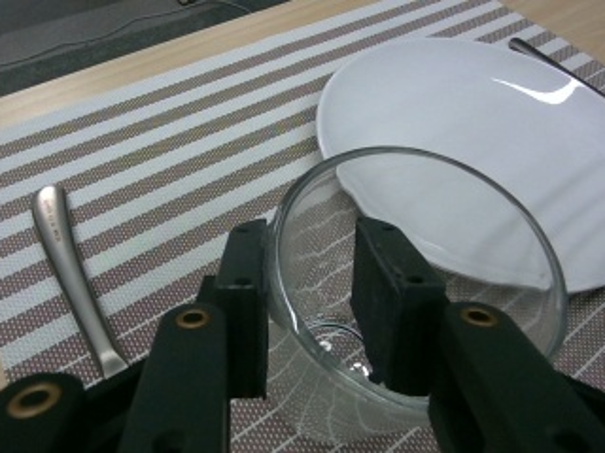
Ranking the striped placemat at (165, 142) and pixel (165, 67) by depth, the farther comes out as pixel (165, 67).
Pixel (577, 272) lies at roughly 21 centimetres from the camera.
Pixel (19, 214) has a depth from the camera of 21 centimetres.
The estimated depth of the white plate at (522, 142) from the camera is 27 centimetres.
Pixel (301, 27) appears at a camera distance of 33 centimetres.
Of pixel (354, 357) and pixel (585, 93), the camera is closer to pixel (354, 357).
